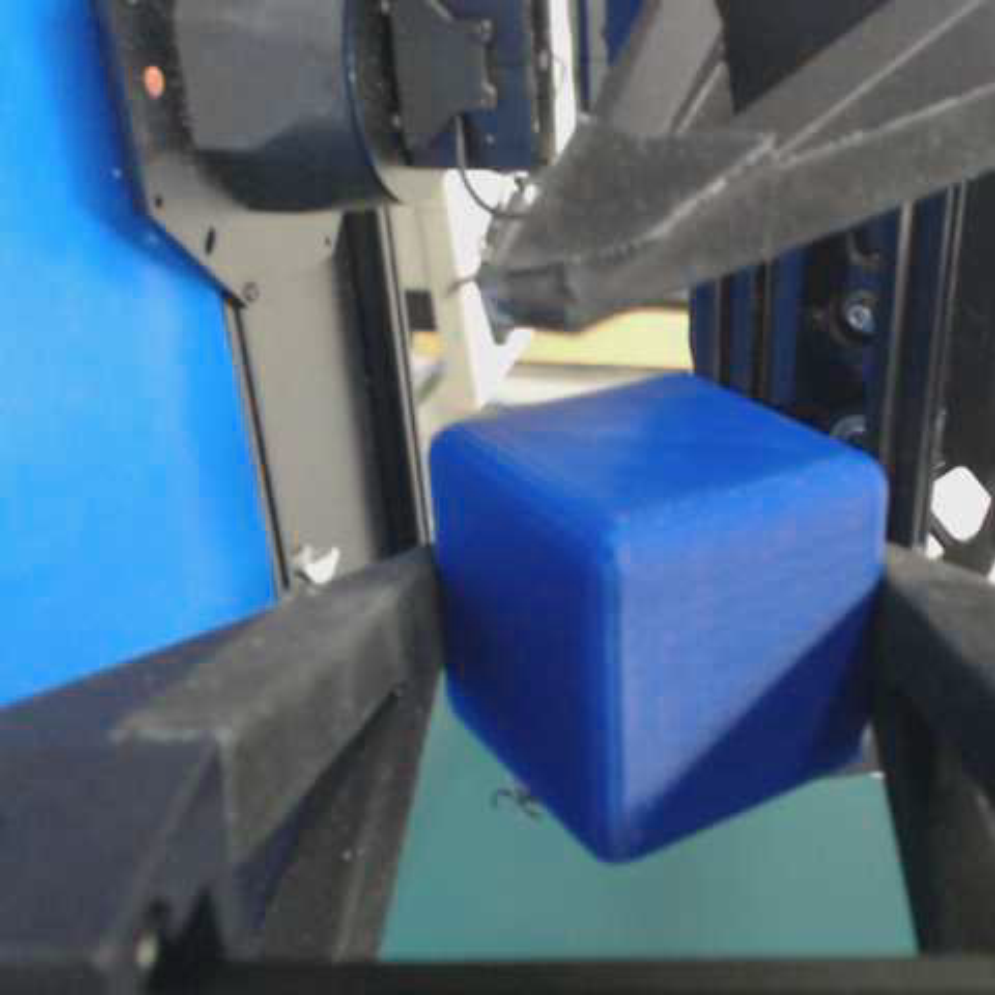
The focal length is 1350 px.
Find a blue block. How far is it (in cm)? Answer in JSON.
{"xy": [660, 550], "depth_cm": 12.3}
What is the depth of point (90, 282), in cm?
50.4
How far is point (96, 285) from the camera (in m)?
0.507
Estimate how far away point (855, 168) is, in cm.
16.1
